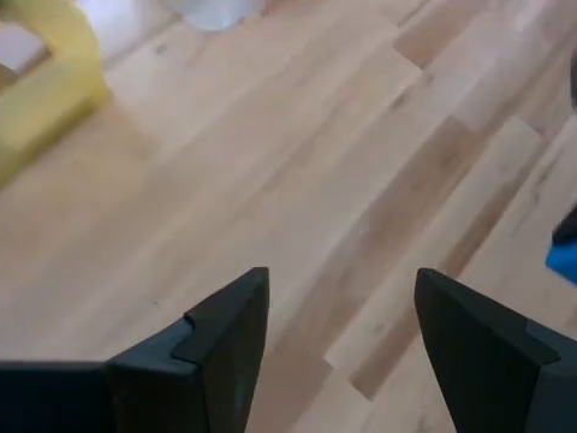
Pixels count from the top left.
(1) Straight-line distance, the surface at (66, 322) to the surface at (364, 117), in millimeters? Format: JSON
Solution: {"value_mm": 264}
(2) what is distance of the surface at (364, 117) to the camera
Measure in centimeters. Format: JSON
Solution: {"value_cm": 32.5}
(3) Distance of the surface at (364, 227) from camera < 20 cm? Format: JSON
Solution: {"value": false}
